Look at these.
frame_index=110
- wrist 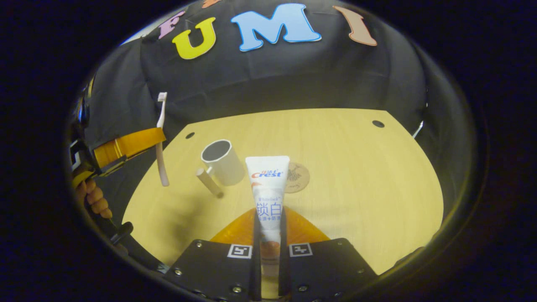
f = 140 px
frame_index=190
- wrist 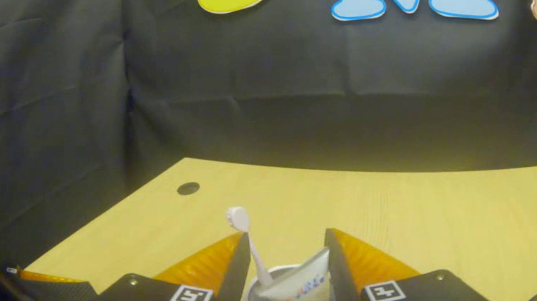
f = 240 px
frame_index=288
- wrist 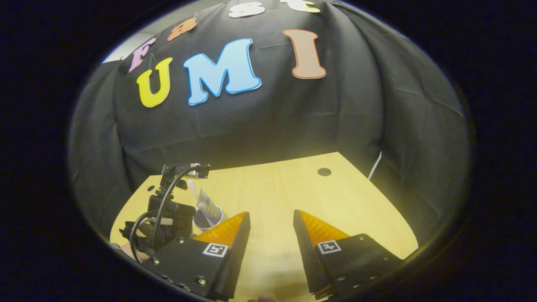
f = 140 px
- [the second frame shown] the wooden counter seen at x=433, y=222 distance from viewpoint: 27.2 cm.
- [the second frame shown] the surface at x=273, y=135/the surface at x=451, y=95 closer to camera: The surface at x=451, y=95.
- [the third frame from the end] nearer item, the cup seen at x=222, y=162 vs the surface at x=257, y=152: The cup seen at x=222, y=162.
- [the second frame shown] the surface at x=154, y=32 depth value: 53.9 cm.
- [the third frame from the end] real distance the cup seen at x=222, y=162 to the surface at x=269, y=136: 18.9 cm.
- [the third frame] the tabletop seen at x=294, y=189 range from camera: 36.8 cm.
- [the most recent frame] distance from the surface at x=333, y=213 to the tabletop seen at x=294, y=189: 13.9 cm.
